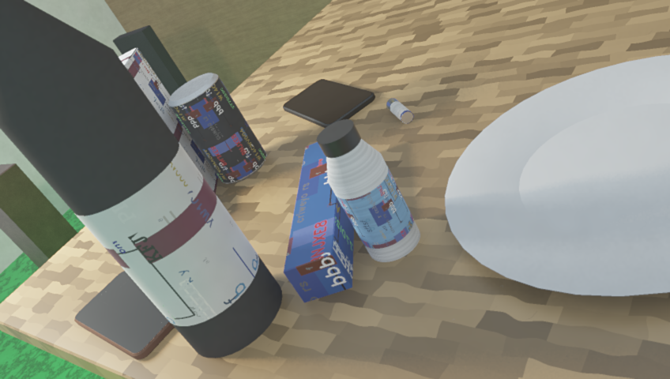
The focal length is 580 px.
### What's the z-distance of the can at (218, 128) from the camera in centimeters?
66.8 centimeters

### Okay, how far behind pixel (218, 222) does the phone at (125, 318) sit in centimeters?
12.7 centimeters

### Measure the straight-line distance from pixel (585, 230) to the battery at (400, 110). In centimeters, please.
28.4 centimeters

